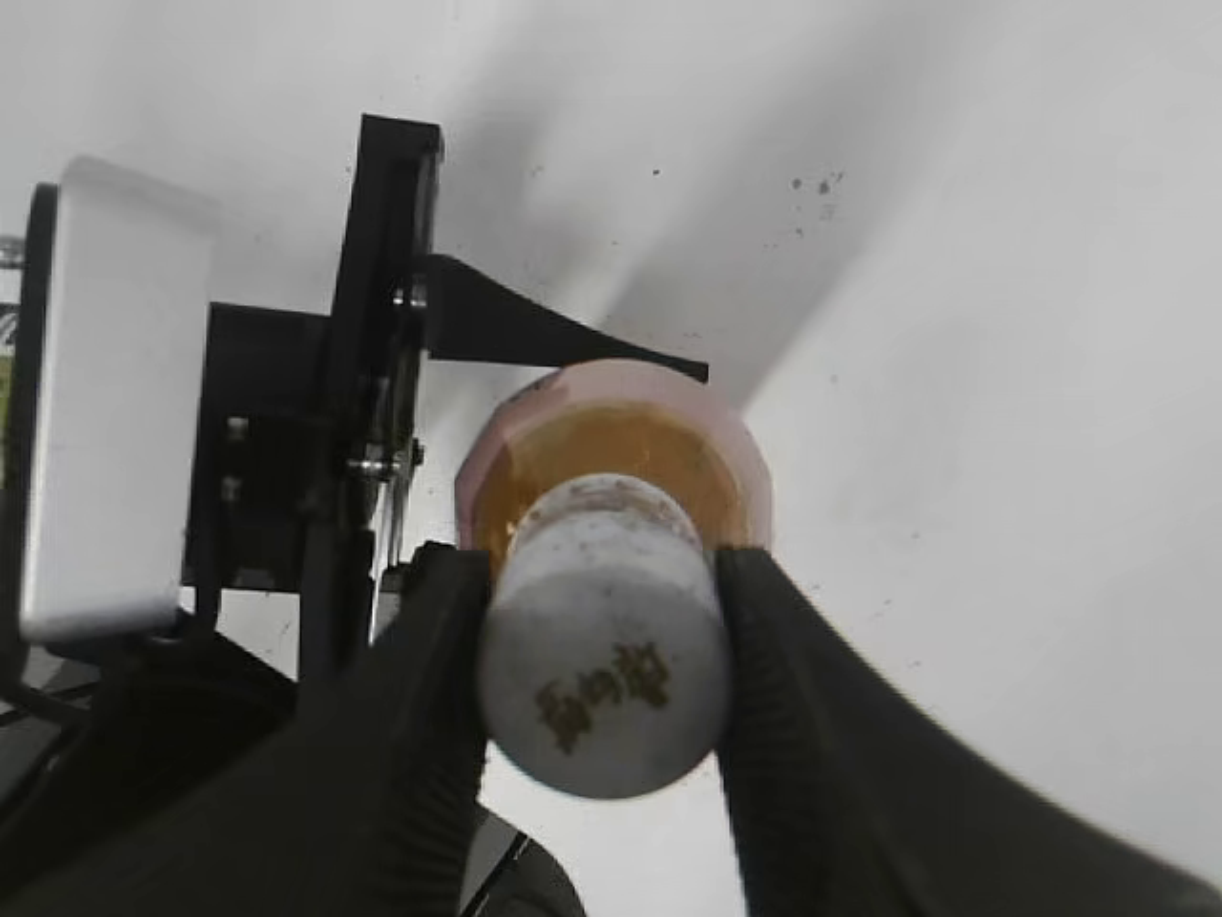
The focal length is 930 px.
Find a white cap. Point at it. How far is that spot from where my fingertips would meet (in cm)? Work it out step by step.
Where the fingertips would meet: at (607, 619), depth ≈ 12.1 cm
White cap: at (604, 648), depth ≈ 10.0 cm
Ahead = object depth - fingertip depth = 10.0 - 12.1 = -2.1 cm
Right of the fingertips ≈ 0.0 cm
Down from the fingertips ≈ -0.1 cm
Distance = sqrt(ahead^2 + right^2 + down^2) = sqrt((-2.1)^2 + 0.0^2 + (-0.1)^2) = 2.1 cm
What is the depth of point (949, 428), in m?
0.340
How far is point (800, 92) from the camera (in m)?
0.326
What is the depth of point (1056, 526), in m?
0.343
